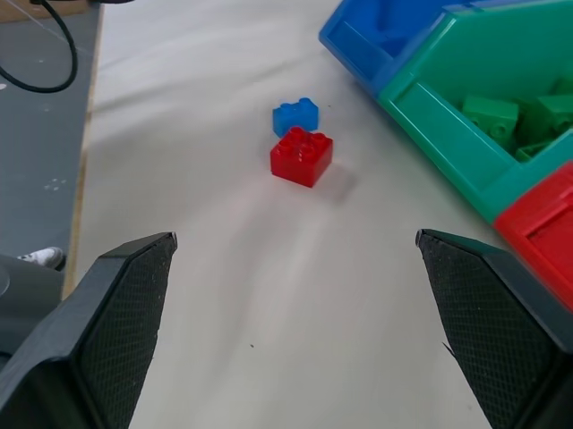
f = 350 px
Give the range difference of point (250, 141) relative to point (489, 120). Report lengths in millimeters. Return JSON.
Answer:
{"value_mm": 55}
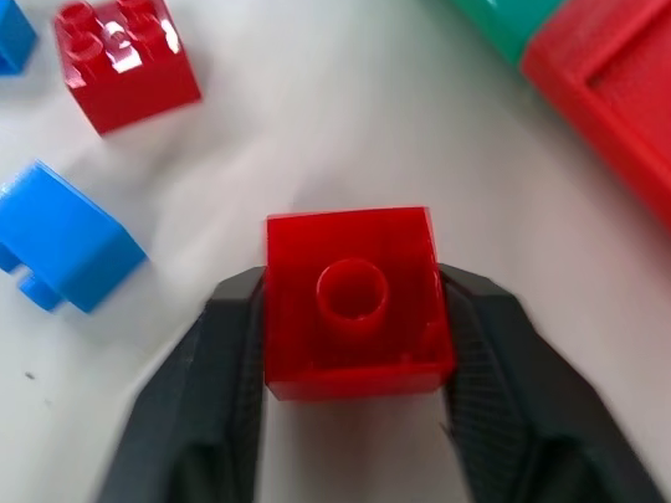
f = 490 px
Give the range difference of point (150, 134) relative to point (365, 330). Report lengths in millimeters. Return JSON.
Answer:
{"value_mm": 59}
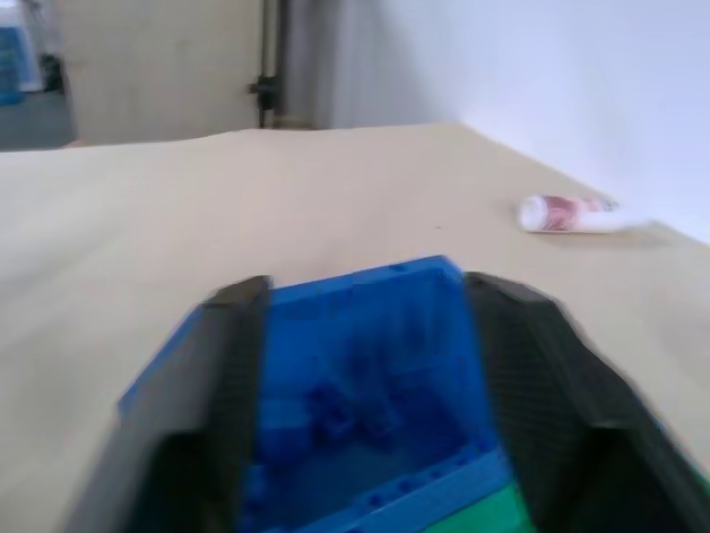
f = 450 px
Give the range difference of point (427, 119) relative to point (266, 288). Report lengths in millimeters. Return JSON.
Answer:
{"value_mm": 825}
